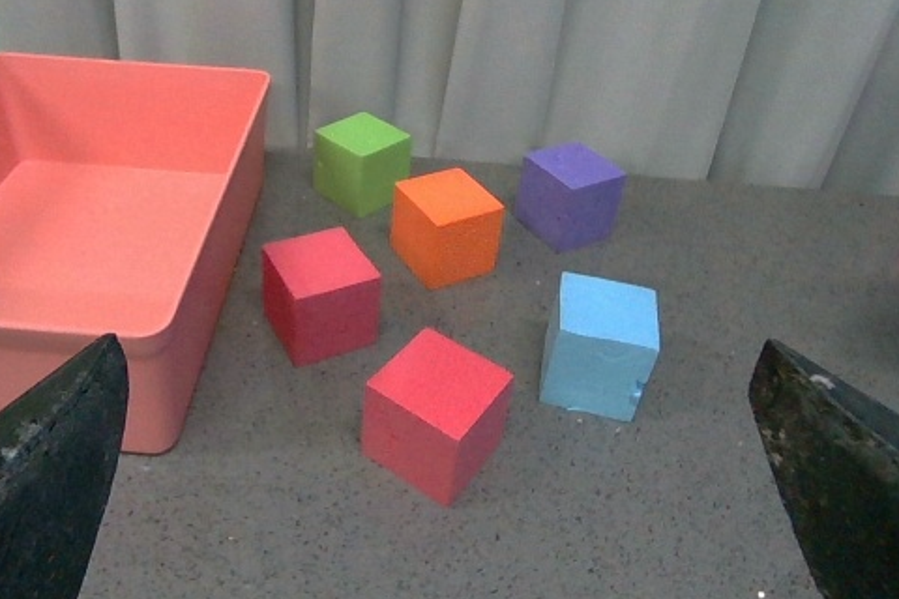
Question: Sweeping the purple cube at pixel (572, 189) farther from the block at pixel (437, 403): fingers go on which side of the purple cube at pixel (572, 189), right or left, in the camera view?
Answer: left

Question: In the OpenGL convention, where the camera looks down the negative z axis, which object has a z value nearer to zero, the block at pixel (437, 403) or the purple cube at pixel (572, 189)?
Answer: the block

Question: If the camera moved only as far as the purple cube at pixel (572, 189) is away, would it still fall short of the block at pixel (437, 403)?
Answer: no

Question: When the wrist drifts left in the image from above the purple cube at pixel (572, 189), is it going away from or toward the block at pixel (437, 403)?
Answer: toward

